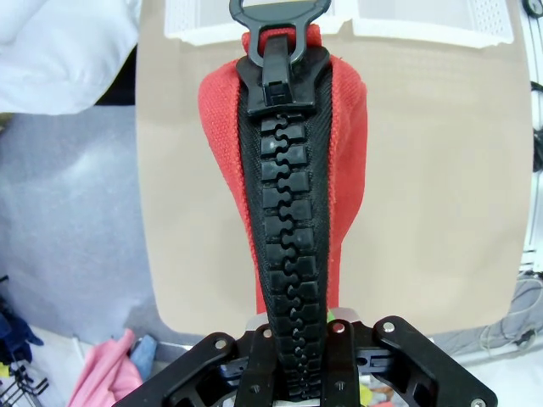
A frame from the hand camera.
1. The surface at x=349, y=253 or the black zipper at x=284, y=204: which one is nearer the camera?
the black zipper at x=284, y=204
2. What distance separates the surface at x=277, y=222 from the camera?
8.0 cm
3. How much further from the lens than the surface at x=241, y=190 is the surface at x=405, y=73?
26.0 cm
